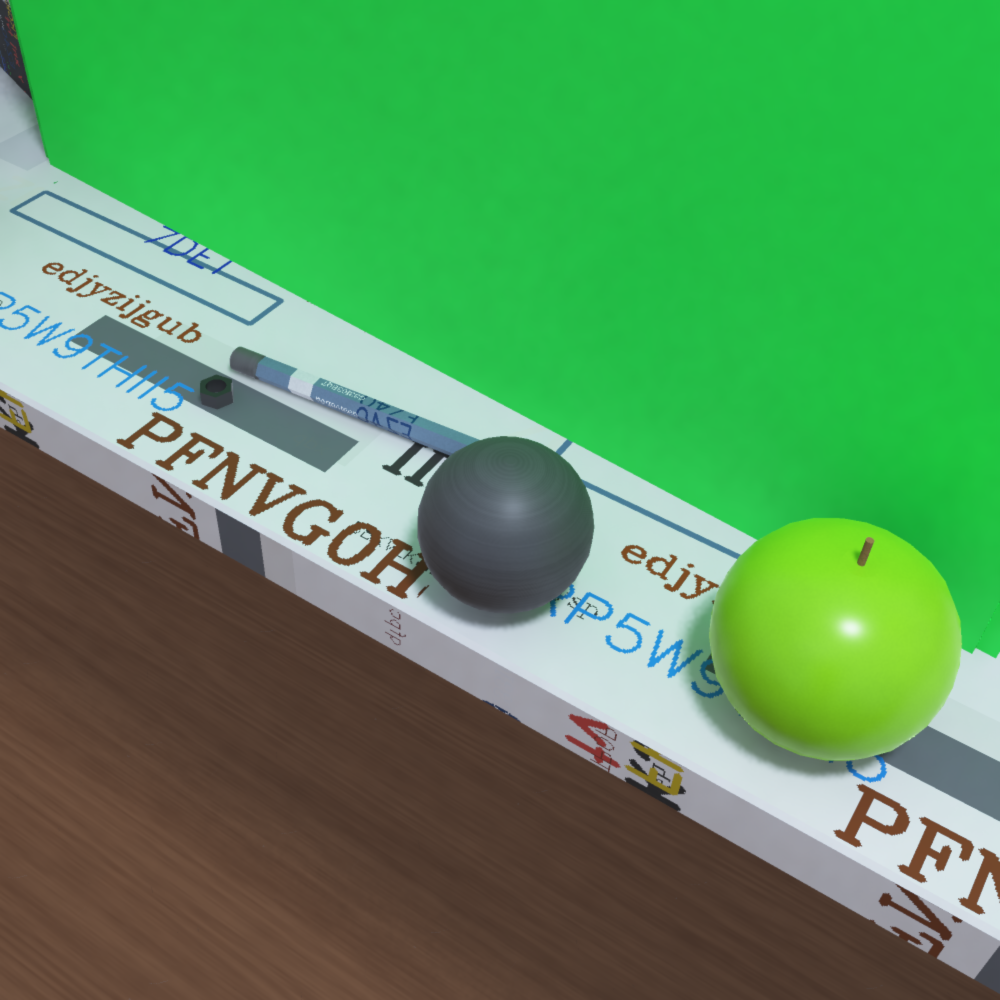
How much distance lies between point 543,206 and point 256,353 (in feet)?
0.48

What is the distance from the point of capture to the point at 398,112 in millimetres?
461

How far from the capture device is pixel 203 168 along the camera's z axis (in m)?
0.56

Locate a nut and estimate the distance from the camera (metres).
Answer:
[220, 389], 0.516 metres

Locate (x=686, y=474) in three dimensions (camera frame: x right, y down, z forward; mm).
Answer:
(72, -10, 475)

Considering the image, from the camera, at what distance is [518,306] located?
0.48m

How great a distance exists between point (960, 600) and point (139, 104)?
0.41 meters

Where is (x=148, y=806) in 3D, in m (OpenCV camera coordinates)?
(-0.316, 0.276, 1.108)

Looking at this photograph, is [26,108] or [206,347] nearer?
[206,347]

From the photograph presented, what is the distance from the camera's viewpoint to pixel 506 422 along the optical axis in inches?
20.16

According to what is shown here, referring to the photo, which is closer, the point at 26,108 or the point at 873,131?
the point at 873,131

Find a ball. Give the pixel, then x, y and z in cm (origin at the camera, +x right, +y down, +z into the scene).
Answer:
(505, 524), at (0.2, 0.8, 39.8)

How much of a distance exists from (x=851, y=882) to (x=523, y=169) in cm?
26.4

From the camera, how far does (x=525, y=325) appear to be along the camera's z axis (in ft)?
1.59

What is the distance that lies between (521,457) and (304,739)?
81.8cm

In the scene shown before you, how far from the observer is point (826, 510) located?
1.450 ft

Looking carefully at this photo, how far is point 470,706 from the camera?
1201 mm

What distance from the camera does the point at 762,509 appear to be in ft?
1.51
